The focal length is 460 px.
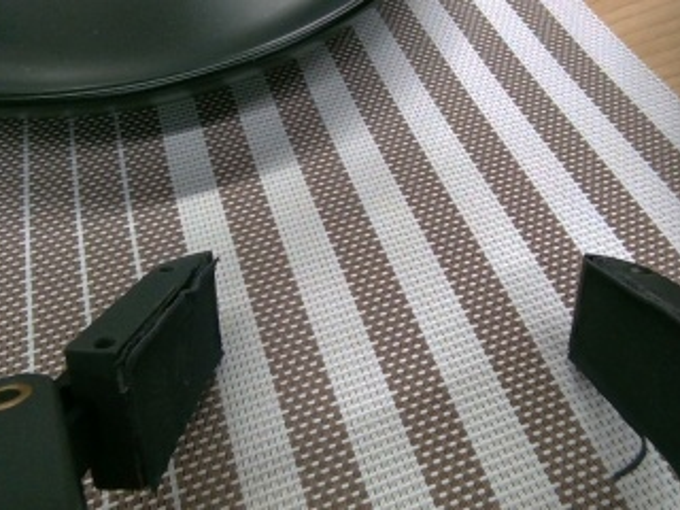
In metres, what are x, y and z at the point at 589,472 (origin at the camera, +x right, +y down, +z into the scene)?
(0.049, 0.043, 0.088)

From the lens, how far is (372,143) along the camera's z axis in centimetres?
13.1

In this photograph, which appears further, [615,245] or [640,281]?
[615,245]

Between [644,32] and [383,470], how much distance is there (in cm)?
16.4

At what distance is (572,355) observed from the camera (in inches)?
3.87

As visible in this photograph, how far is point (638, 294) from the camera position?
0.071 m

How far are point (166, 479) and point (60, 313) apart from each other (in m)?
0.047

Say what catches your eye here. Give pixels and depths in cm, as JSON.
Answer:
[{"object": "striped placemat", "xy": [351, 213], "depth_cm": 11.9}]

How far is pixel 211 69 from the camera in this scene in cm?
10.5

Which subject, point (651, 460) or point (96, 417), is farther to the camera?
point (651, 460)

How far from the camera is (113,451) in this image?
0.212 feet

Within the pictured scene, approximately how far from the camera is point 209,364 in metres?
0.093

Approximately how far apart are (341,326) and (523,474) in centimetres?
4.7

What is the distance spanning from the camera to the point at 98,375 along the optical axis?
0.200 ft

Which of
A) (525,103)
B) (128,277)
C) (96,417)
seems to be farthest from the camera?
(525,103)

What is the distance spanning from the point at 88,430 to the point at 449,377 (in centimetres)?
6.8

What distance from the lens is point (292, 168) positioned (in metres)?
0.127

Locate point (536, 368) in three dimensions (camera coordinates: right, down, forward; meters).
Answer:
(0.043, 0.025, 0.099)
